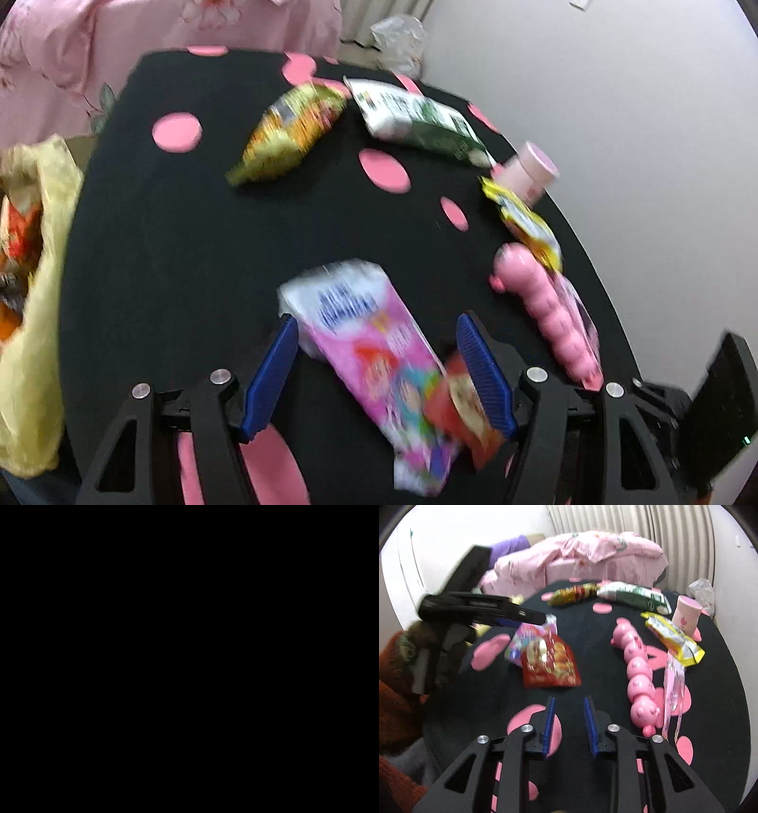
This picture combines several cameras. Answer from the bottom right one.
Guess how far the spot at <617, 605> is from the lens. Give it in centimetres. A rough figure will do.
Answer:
Approximately 29 centimetres
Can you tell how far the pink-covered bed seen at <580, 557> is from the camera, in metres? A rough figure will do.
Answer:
Approximately 0.50 metres
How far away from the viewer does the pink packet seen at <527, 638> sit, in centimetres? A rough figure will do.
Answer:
Approximately 19 centimetres
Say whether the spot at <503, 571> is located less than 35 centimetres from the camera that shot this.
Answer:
Nope
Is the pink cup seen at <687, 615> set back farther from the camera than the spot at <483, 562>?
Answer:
Yep
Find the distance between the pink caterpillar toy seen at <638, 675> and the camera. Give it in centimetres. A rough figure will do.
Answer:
Approximately 13 centimetres
